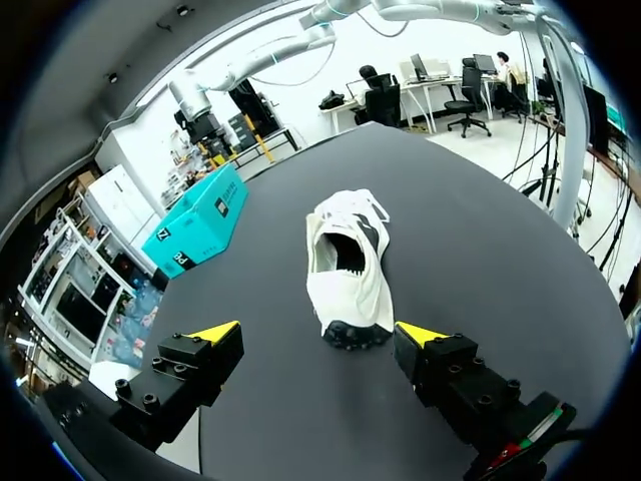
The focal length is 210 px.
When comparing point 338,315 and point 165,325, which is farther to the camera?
point 165,325

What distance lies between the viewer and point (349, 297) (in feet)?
0.589

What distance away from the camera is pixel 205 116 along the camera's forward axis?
1.695ft

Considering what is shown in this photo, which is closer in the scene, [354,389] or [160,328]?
[354,389]

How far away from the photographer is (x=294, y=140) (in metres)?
2.901

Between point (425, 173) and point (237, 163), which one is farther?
point (237, 163)

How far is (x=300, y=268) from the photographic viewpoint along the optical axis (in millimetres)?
380

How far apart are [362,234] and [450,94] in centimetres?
394.2

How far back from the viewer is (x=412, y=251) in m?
0.301

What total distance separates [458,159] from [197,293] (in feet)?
2.438

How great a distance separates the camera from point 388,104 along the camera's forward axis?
1911 millimetres

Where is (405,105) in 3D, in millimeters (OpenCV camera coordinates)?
(1402, -2270, 2675)

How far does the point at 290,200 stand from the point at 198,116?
42.7 cm

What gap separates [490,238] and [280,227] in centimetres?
44.5

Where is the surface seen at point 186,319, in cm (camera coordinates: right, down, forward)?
(-31.4, 17.5, 41.1)

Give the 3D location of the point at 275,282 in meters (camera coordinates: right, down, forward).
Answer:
(-0.078, 0.067, 0.380)

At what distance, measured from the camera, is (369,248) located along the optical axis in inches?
9.05

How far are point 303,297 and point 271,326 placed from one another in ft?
0.228

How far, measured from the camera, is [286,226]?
0.503 m

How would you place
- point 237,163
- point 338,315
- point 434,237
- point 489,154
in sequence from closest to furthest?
point 338,315
point 434,237
point 489,154
point 237,163

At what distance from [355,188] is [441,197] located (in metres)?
0.215

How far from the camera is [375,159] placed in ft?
1.904

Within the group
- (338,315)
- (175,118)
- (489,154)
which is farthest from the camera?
(175,118)
